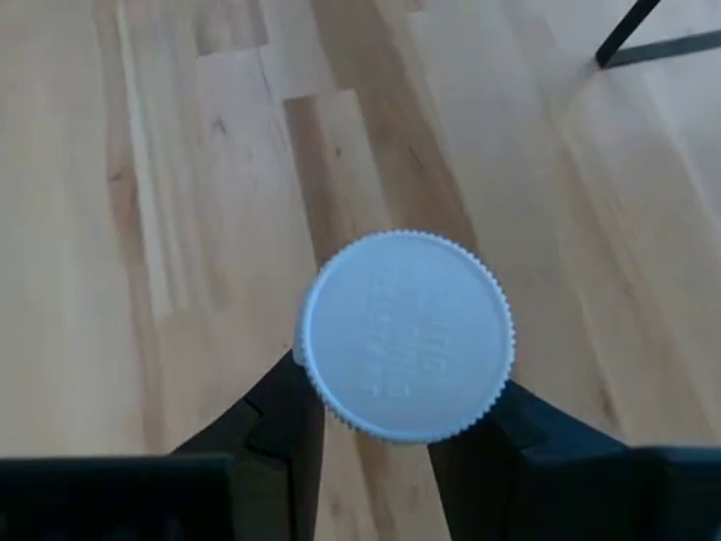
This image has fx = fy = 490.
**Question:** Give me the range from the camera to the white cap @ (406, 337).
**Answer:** 0.060 m

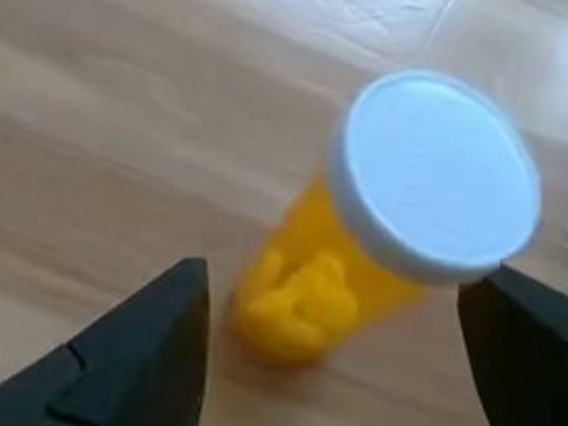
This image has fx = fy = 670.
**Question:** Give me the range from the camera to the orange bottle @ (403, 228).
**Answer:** 0.075 m

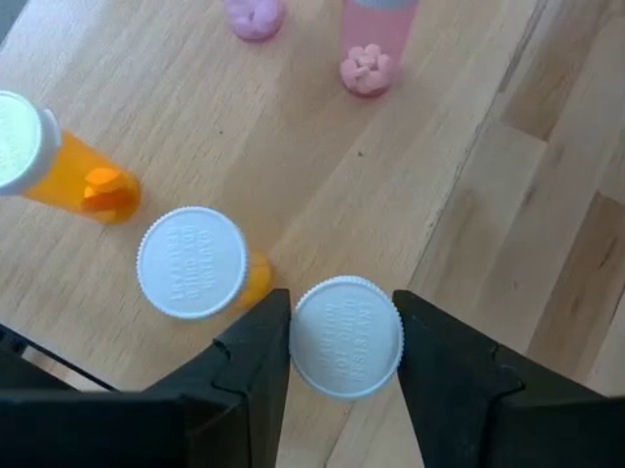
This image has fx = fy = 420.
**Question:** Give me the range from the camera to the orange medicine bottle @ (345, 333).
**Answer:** 0.093 m

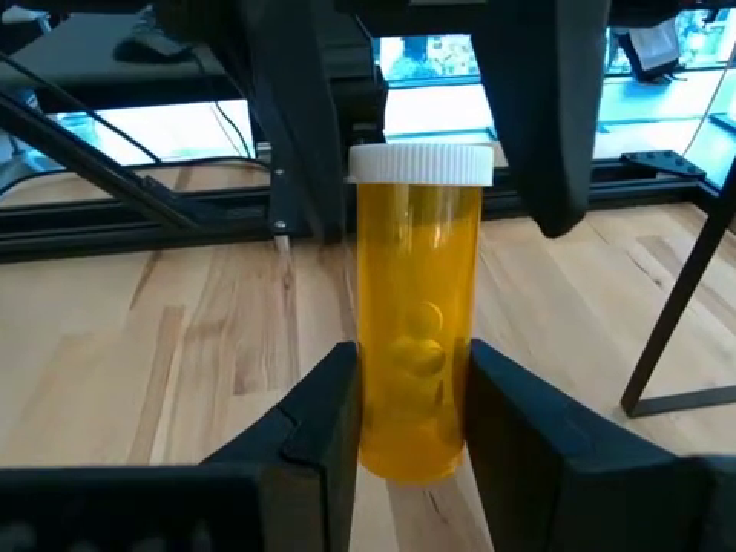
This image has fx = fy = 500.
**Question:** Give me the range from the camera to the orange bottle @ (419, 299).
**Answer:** 0.091 m

